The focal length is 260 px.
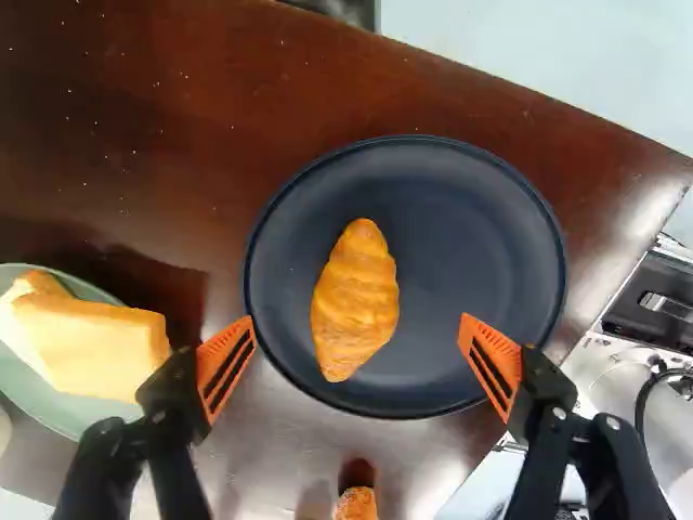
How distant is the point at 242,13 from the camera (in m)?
0.154

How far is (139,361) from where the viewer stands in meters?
0.221

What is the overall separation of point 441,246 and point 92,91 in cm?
27.3

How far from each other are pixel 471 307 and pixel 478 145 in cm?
12.4

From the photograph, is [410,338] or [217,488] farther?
[217,488]

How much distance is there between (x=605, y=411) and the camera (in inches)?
17.71

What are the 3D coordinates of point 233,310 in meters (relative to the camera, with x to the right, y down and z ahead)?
(-0.116, 0.038, 0.242)

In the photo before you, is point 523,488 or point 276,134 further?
point 276,134

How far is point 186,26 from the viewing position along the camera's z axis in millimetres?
158

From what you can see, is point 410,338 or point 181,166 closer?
point 181,166

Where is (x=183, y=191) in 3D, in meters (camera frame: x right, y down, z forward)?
(-0.134, -0.061, 0.199)

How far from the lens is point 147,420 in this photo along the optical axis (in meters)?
0.099

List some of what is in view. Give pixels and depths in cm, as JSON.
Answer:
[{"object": "round navy plate", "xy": [478, 239], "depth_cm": 19.4}, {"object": "golden croissant", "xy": [357, 298], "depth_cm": 17.6}]

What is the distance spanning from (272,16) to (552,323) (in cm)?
29.3

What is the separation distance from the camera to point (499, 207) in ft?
0.595

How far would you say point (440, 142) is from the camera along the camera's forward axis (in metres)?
0.165

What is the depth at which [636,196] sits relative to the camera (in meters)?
0.181

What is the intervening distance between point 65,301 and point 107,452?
19.5 centimetres
